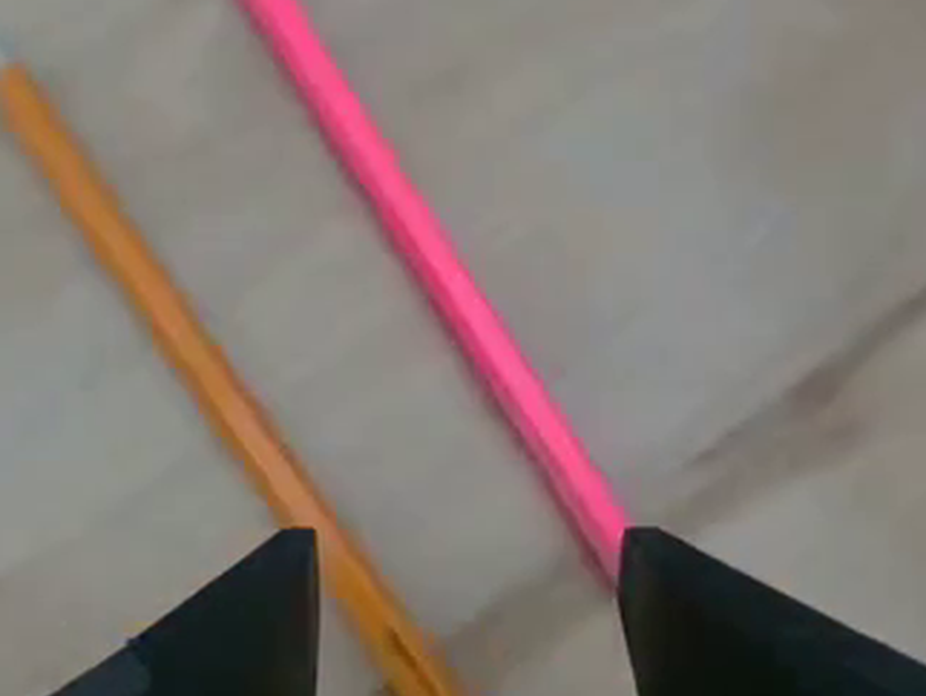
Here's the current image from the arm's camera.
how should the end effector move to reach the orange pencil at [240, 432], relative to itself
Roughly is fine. Left by 3 centimetres, up by 0 centimetres and forward by 3 centimetres.
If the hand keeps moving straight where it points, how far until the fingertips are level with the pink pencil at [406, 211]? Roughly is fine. Roughly 6 centimetres.
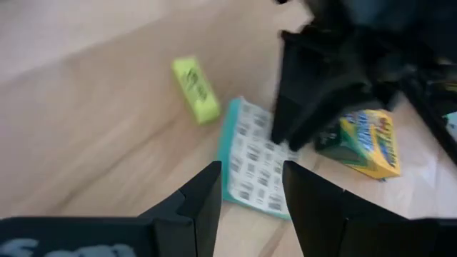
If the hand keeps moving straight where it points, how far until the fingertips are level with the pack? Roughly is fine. Roughly 6 centimetres.
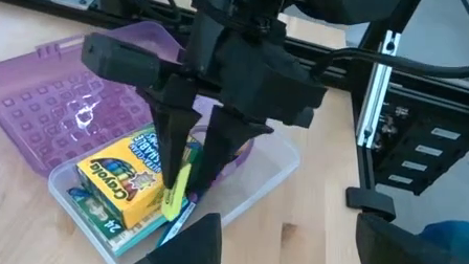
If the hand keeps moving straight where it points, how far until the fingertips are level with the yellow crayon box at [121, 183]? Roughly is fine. Roughly 17 centimetres.
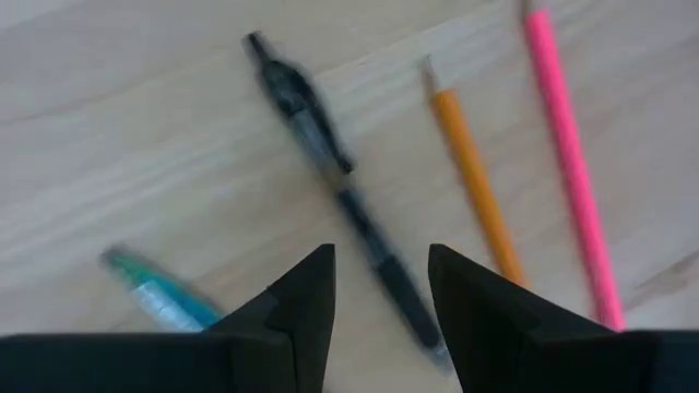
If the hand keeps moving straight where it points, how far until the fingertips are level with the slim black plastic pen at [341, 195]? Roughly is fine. Roughly 2 centimetres.
